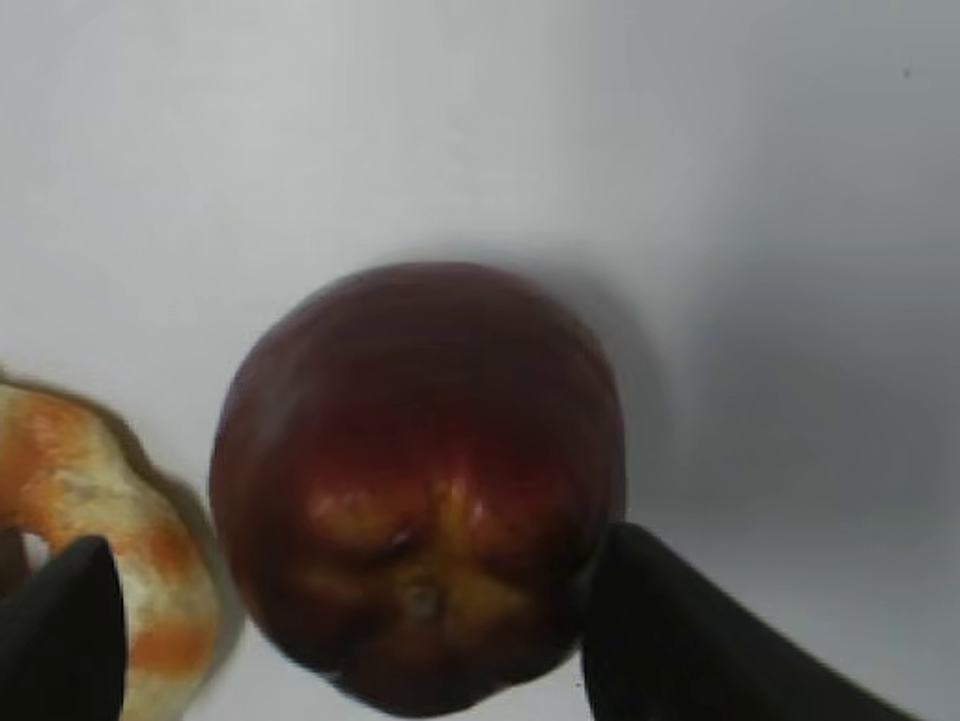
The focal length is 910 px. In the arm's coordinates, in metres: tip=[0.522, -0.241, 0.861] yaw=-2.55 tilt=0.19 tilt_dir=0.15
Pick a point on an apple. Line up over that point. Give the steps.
Apple: at (419, 484)
Spot straight below the gripper: (360, 595)
Offset right in the picture ~ 0.007 m
Offset up in the picture ~ 0.016 m
Picture right, in the arm's axes = (cos(yaw), sin(yaw)) = (cos(-2.55), sin(-2.55)) = (-0.830, -0.558)
Picture up, in the arm's axes = (-sin(yaw), cos(yaw)) = (0.558, -0.830)
Move = offset right * picture right + offset up * picture up = 0.007 * (-0.830, -0.558) + 0.016 * (0.558, -0.830) = (0.003, -0.017) m
Goal = tip + move = (0.522, -0.241) + (0.003, -0.017) = (0.525, -0.258) m
Distance to move = sqrt(0.003**2 + (-0.017)**2) = 0.017 m
Already lined up (within 0.02 m)? 0.017 < 0.02, so yes
